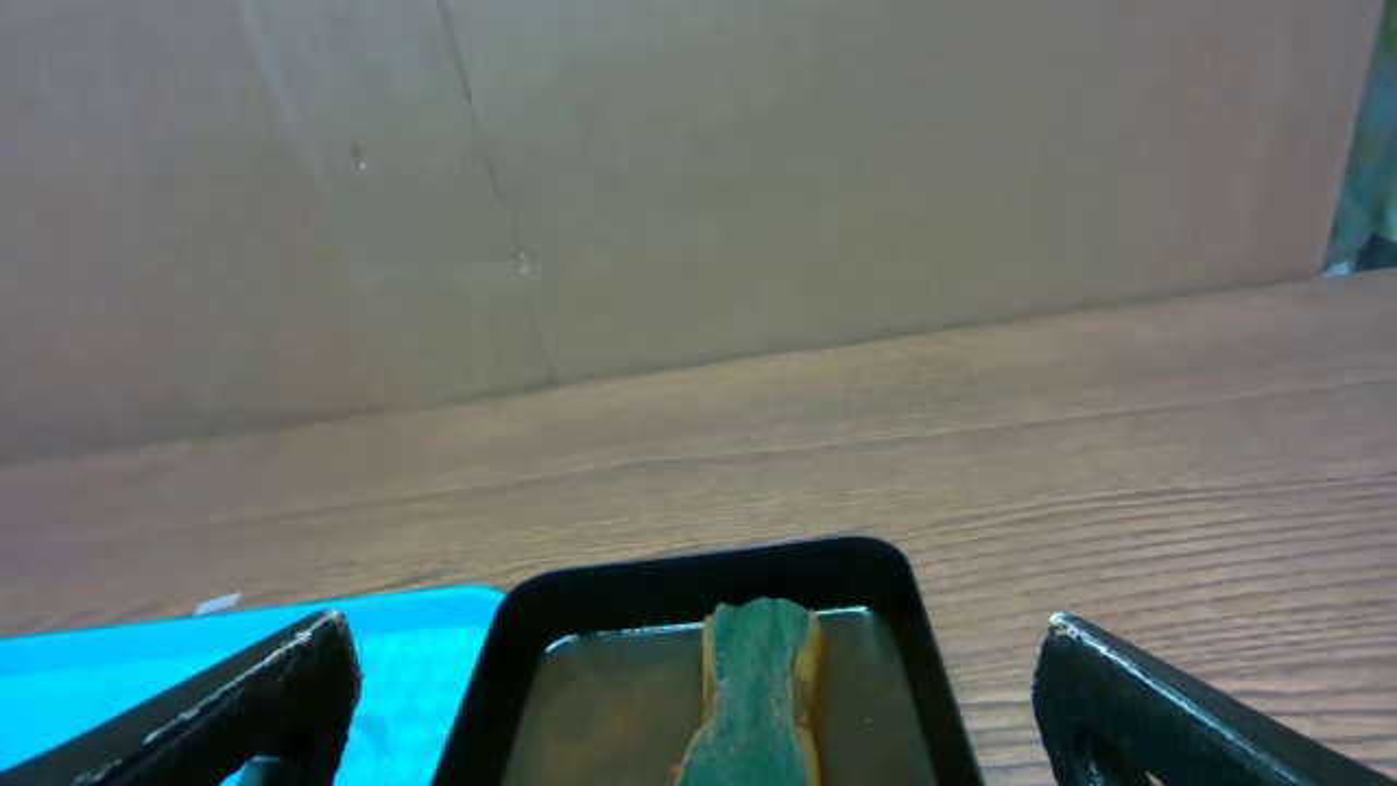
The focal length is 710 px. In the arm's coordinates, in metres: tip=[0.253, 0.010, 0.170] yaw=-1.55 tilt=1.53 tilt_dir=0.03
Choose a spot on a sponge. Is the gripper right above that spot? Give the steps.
Sponge: pixel (765, 640)
Where the gripper would land: below the picture
Gap right in the picture ≈ 0.002 m
Gap up in the picture ≈ 0.146 m
Picture right, in the arm's axes = (cos(yaw), sin(yaw)) = (cos(-1.55), sin(-1.55)) = (0.021, -1.000)
Picture up, in the arm's axes = (-sin(yaw), cos(yaw)) = (1.000, 0.021)
Move = gap right × picture right + gap up × picture up = 0.002 × (0.021, -1.000) + 0.146 × (1.000, 0.021) = (0.146, 0.001) m
Target = tip + move = (0.253, 0.010) + (0.146, 0.001) = (0.399, 0.011) m
Length of the move = √(0.146² + 0.001²) = 0.146 m
Lined up (within 0.02 m)? 0.146 ≥ 0.02, so no
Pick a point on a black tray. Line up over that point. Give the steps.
Black tray: pixel (841, 570)
Where the gripper would land: below the picture
Gap right in the picture ≈ 0.040 m
Gap up in the picture ≈ 0.186 m
Picture right, in the arm's axes = (cos(yaw), sin(yaw)) = (cos(-1.55), sin(-1.55)) = (0.021, -1.000)
Picture up, in the arm's axes = (-sin(yaw), cos(yaw)) = (1.000, 0.021)
Move = gap right × picture right + gap up × picture up = 0.040 × (0.021, -1.000) + 0.186 × (1.000, 0.021) = (0.187, -0.036) m
Target = tip + move = (0.253, 0.010) + (0.187, -0.036) = (0.440, -0.026) m
Length of the move = √(0.187² + (-0.036)²) = 0.190 m
Lined up already (within 0.02 m)? 0.190 ≥ 0.02, so no
